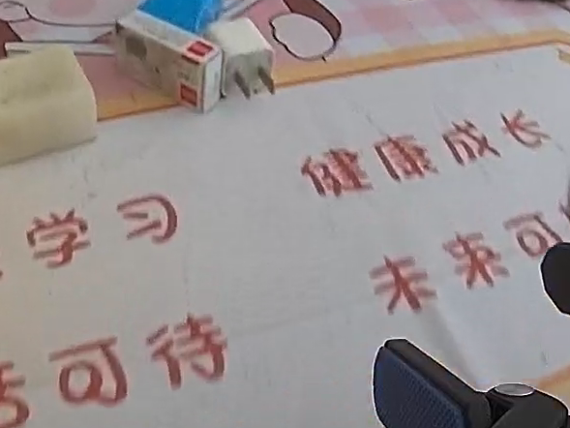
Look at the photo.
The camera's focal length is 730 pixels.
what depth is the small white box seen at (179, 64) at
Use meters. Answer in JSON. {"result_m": 0.332}
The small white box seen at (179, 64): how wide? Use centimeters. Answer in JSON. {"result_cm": 3.1}
